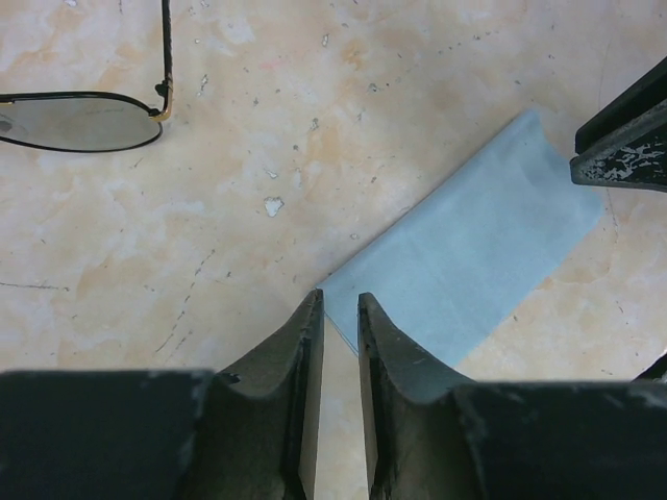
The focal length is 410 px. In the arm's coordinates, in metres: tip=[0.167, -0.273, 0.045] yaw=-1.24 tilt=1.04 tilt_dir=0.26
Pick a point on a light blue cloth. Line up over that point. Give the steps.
Light blue cloth: pixel (452, 268)
Spot straight below the gripper: (333, 306)
Error right in the picture: about 0.056 m
Error up in the picture: about 0.018 m
Picture right, in the arm's axes = (cos(yaw), sin(yaw)) = (cos(-1.24), sin(-1.24)) = (0.325, -0.946)
Picture up, in the arm's axes = (-sin(yaw), cos(yaw)) = (0.946, 0.325)
Move = error right * picture right + error up * picture up = 0.056 * (0.325, -0.946) + 0.018 * (0.946, 0.325) = (0.035, -0.047) m
New position = tip + move = (0.167, -0.273) + (0.035, -0.047) = (0.202, -0.320) m
Distance to move = sqrt(0.035^2 + (-0.047)^2) = 0.059 m
Already lined up (within 0.02 m)? 0.059 >= 0.02, so no
